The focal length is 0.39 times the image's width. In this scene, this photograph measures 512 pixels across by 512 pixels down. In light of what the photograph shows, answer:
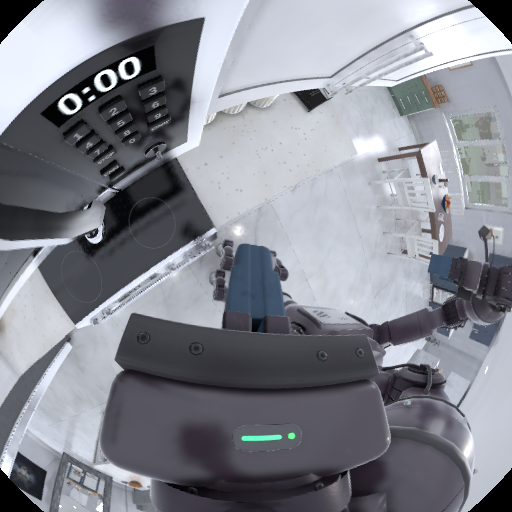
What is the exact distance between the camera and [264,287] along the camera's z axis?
9.2 cm

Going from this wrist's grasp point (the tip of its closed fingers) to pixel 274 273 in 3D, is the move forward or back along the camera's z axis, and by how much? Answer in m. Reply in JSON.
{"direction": "back", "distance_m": 0.029}

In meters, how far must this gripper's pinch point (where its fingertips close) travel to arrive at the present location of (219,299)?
1.243

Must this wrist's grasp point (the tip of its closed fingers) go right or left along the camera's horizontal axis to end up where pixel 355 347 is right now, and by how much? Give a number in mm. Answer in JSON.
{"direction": "right", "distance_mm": 44}

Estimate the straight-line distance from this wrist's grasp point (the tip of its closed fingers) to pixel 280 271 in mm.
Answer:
1321

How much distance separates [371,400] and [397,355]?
18.598 ft

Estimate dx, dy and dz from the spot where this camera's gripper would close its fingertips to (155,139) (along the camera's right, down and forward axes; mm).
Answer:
(-129, -162, 81)

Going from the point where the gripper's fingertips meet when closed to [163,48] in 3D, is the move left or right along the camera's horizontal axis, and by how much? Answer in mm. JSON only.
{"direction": "left", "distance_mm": 57}

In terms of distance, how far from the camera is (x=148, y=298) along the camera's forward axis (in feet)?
5.405

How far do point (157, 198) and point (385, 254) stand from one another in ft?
10.190

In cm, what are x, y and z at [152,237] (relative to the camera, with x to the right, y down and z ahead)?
(-43.5, -7.8, 76.4)

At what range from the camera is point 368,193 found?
2.331m

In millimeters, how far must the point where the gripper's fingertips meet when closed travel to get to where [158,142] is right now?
230

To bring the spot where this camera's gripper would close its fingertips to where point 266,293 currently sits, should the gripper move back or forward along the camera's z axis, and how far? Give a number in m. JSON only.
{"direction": "back", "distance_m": 0.041}

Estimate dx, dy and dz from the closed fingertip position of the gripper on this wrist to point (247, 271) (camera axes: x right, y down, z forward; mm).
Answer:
(0, 0, -32)

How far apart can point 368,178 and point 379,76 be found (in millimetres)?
2355

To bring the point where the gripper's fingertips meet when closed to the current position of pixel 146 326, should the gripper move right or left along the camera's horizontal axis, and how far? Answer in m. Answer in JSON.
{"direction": "left", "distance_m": 0.032}

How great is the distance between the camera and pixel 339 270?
7.725ft

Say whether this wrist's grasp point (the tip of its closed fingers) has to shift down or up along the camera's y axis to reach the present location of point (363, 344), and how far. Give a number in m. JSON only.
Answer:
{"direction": "down", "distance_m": 0.029}

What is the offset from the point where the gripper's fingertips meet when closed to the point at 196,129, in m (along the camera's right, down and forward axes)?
(-0.088, -0.206, 0.130)
